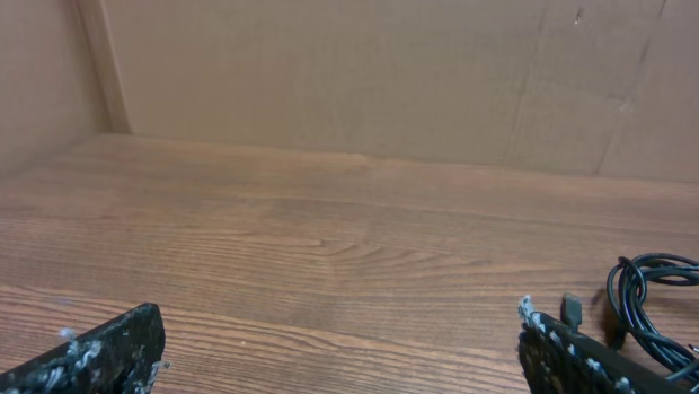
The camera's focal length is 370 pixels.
the camera and the spot at pixel 649,192 more than 1300 millimetres apart? No
Nearer to camera: the spot at pixel 537,44, or the spot at pixel 286,107? The spot at pixel 537,44
camera to the spot at pixel 554,131 distance pls 568 millimetres
Find the depth of the spot at pixel 328,383. 265 millimetres
At what distance from the camera does the spot at pixel 240,186 appear? 517 millimetres
Find the depth of the spot at pixel 453,175. 564 millimetres
